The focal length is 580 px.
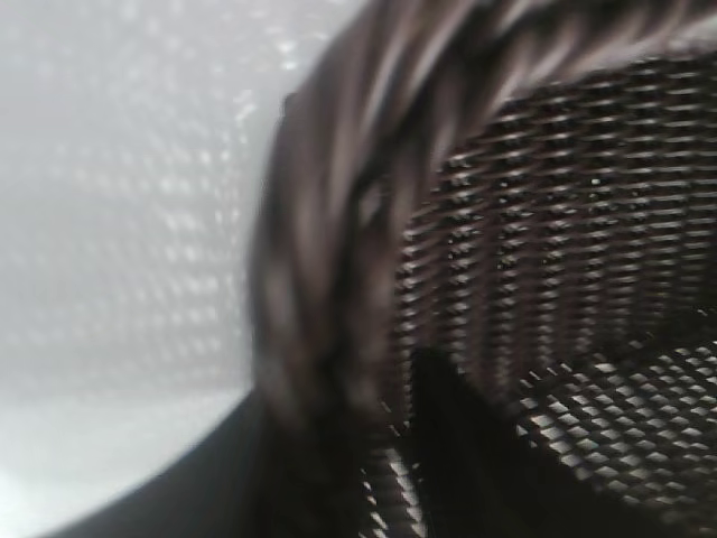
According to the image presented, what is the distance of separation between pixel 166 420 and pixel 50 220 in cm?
8.4

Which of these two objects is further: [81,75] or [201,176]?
[201,176]

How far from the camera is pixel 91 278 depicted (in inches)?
7.10

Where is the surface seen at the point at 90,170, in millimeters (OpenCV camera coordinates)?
(-80, -24, 169)

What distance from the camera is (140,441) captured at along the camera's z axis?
0.21 meters

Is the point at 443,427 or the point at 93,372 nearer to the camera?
the point at 443,427

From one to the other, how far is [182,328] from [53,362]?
0.131 feet

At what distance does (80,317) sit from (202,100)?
7.8cm

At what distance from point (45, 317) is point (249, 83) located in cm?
9.5

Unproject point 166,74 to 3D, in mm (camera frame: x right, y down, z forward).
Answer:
(-57, -52, 168)

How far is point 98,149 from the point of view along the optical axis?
6.60 inches

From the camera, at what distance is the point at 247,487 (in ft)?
0.23

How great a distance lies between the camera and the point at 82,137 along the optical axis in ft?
0.54

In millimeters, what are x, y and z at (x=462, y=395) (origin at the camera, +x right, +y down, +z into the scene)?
(16, 24, 99)

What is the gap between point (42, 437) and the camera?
193 mm

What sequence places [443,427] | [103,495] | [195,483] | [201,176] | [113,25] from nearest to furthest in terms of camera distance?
[195,483] < [443,427] < [113,25] < [201,176] < [103,495]

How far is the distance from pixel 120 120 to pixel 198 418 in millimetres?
111

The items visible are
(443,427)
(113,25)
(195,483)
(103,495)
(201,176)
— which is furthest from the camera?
(103,495)

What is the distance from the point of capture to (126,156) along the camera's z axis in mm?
172

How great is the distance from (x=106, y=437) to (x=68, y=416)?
1.6 centimetres

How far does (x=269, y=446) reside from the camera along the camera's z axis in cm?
8.3

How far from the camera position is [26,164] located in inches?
6.35
